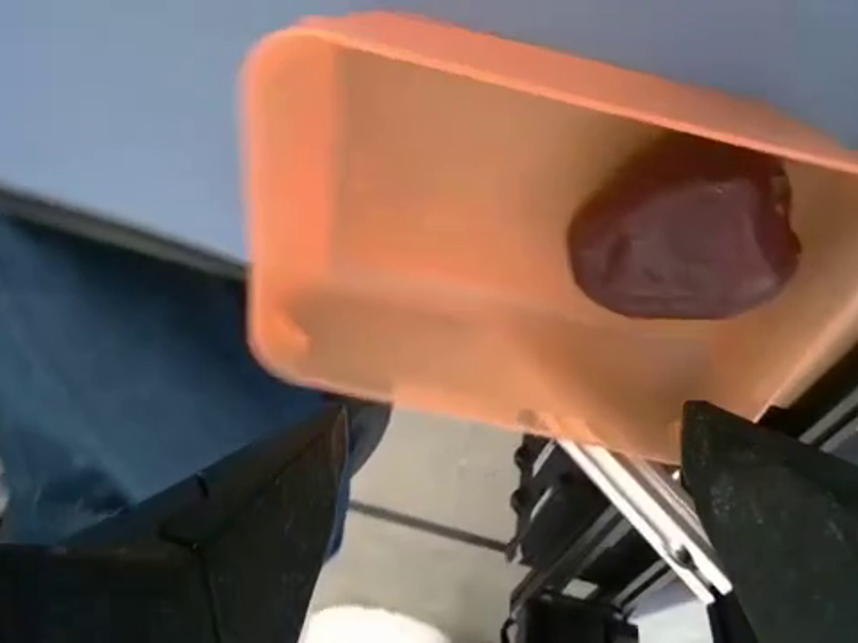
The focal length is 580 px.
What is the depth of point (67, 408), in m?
0.430
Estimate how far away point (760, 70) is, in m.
0.203
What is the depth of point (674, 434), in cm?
24.9
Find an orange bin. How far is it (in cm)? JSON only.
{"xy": [438, 134], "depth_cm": 23.3}
